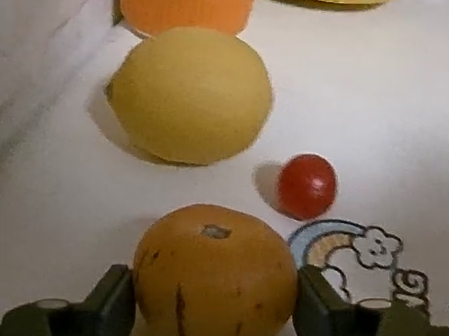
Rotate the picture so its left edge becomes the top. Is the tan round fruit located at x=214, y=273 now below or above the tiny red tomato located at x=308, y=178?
above
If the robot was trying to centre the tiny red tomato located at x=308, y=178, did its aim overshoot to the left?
yes
